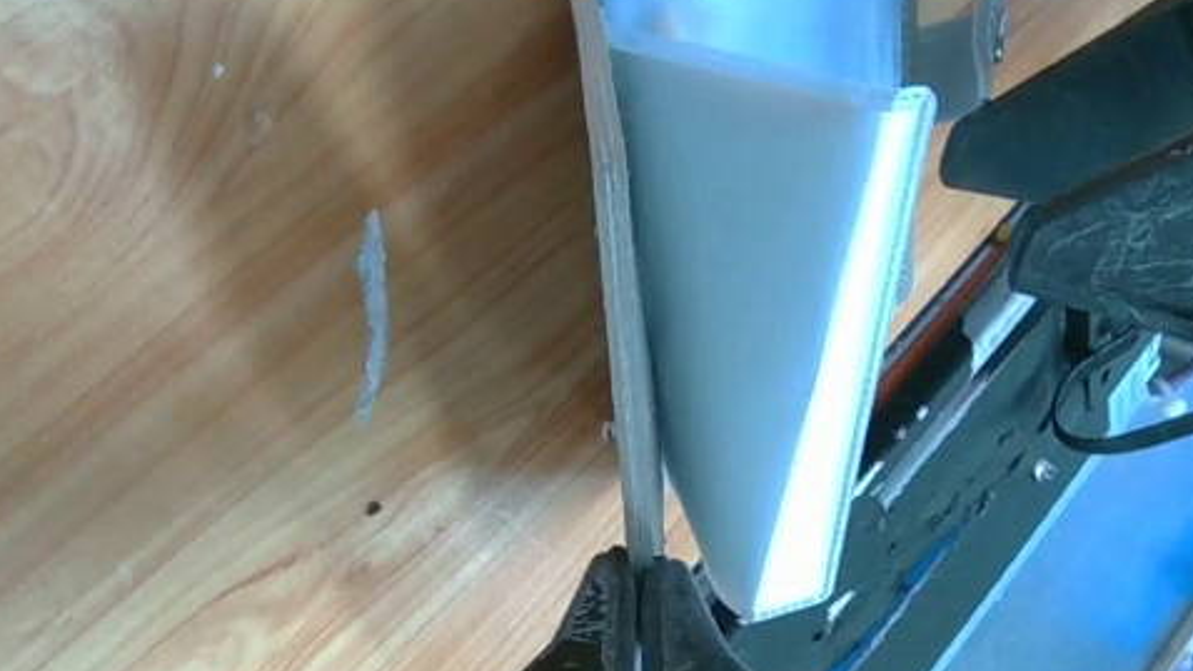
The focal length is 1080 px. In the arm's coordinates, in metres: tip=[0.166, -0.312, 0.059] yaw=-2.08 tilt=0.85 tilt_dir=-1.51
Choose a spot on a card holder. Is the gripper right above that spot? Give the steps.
Card holder: pixel (759, 118)
Going straight down, the gripper lands at: (423, 448)
Error right in the picture ≈ 0.026 m
Error up in the picture ≈ 0.058 m
Picture right, in the arm's axes = (cos(yaw), sin(yaw)) = (cos(-2.08), sin(-2.08)) = (-0.487, -0.873)
Picture up, in the arm's axes = (-sin(yaw), cos(yaw)) = (0.873, -0.487)
Move = error right * picture right + error up * picture up = 0.026 * (-0.487, -0.873) + 0.058 * (0.873, -0.487) = (0.038, -0.051) m
Target = tip + move = (0.166, -0.312) + (0.038, -0.051) = (0.204, -0.363) m
Length of the move = sqrt(0.038^2 + (-0.051)^2) = 0.064 m
Lined up (within 0.02 m)? 0.064 >= 0.02, so no
